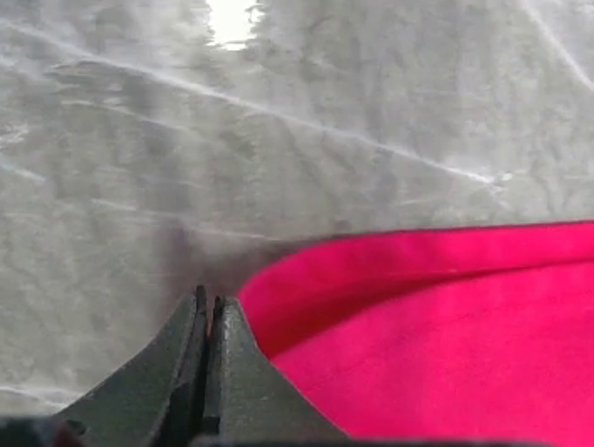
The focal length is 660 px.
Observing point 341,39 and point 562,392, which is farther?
point 562,392

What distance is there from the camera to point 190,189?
0.18 metres

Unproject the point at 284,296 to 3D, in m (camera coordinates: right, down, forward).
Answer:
(-0.004, 0.022, 0.200)

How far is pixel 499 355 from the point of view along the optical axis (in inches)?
8.92

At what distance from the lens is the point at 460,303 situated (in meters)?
0.21

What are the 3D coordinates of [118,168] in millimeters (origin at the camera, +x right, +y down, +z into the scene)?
(-49, -15, 176)

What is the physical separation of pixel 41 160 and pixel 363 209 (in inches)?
3.65

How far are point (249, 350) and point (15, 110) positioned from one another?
10.0 cm

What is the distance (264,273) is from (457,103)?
74 millimetres

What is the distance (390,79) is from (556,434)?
148mm

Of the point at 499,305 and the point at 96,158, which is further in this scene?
the point at 499,305

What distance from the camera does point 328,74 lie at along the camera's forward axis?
0.594 ft

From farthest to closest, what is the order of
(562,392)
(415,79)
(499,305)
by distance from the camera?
1. (562,392)
2. (499,305)
3. (415,79)

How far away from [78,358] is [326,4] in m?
0.12

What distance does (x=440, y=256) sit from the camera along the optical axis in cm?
20.8

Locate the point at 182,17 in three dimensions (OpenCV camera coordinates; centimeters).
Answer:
(-3.0, -5.3, 16.6)

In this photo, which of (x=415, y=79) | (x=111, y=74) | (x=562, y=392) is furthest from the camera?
(x=562, y=392)

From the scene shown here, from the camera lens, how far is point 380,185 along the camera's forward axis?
0.645ft

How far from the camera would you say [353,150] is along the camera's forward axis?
0.625 feet

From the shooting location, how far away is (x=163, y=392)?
3.47 inches

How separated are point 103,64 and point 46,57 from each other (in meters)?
0.01

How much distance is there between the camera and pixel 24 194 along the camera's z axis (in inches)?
6.77
